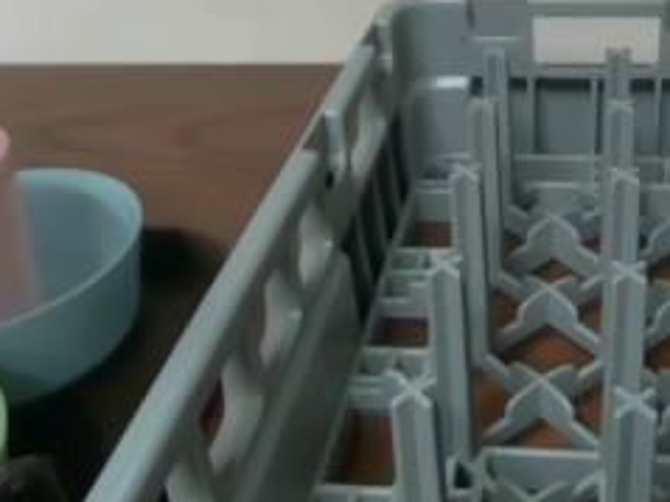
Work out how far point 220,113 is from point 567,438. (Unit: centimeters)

35.4

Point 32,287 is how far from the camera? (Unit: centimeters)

38.2

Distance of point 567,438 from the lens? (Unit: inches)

12.0

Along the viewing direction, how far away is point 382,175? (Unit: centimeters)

40.7

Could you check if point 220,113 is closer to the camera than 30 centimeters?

No

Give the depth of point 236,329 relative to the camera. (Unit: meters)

0.250

